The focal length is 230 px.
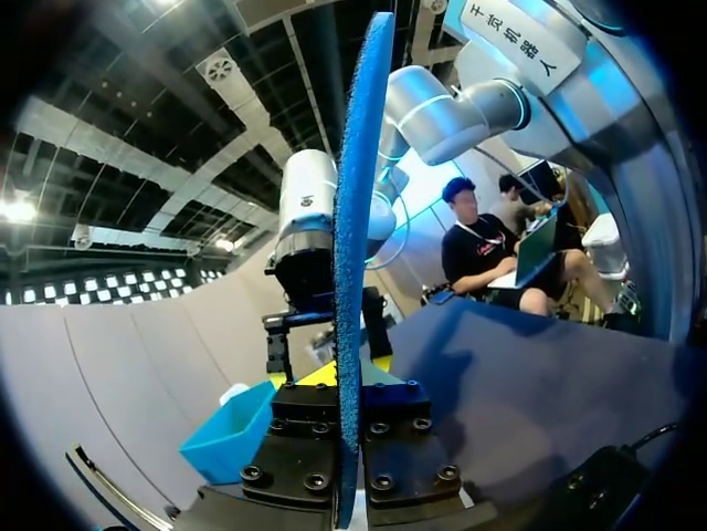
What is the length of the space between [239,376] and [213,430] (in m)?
1.88

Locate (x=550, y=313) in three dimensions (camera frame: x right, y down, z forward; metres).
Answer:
(0.866, 0.185, 0.728)

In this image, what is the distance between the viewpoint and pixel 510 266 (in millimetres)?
1041

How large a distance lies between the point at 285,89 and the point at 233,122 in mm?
1317

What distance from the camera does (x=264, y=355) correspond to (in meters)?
2.40

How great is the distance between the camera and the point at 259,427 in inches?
15.43

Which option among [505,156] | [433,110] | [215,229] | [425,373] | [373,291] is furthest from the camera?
[215,229]

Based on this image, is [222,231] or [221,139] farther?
[222,231]

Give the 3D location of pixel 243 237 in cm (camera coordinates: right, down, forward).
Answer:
(-379.7, -118.3, 757.7)

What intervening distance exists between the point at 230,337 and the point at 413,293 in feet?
6.54

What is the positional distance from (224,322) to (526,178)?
3.54 metres

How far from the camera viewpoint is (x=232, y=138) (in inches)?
159.47

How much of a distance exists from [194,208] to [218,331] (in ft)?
15.48

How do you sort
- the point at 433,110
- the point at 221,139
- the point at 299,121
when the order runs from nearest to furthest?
1. the point at 433,110
2. the point at 221,139
3. the point at 299,121

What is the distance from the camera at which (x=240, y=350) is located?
2.26 m

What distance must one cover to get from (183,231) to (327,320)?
24.275 ft

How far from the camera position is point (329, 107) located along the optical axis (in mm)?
4916

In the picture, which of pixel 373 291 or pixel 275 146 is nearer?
pixel 373 291

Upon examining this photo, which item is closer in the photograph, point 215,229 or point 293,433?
point 293,433

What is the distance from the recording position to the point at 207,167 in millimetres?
4251

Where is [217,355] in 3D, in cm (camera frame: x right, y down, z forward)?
(-141.9, 89.4, 206.3)

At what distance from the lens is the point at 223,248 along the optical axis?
7.45 m

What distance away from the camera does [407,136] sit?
34.5 centimetres
